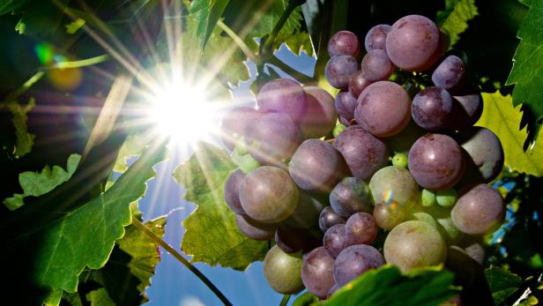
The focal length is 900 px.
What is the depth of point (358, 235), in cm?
25.2
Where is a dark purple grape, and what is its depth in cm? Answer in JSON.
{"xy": [269, 195], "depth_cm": 25.9}
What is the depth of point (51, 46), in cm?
40.0
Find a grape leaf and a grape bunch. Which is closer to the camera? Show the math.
Grape leaf: pixel (213, 212), depth ≈ 34.6 cm
Grape bunch: pixel (368, 163), depth ≈ 26.1 cm
Compare the depths: 26.1 < 34.6
Answer: grape bunch
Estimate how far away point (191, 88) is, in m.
0.427
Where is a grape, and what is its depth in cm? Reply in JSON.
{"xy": [414, 246], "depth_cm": 24.1}
